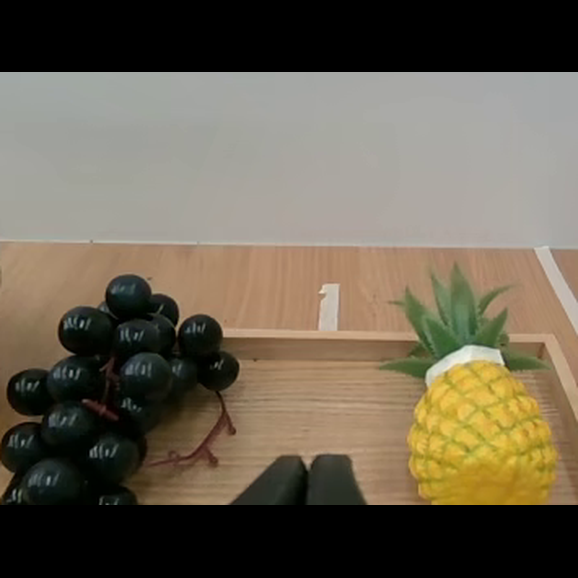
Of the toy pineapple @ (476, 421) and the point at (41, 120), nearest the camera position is the toy pineapple @ (476, 421).
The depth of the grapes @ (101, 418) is 27.1 centimetres.
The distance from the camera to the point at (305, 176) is 47.6 centimetres.
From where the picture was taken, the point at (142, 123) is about 46.8 centimetres away.
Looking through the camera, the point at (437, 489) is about 23.8 centimetres away.
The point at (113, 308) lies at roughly 30.1 centimetres from the camera.
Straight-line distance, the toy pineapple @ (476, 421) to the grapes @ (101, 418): 15.2 centimetres.
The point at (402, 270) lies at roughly 46.3 centimetres from the camera.
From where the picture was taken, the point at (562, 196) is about 46.2 centimetres away.
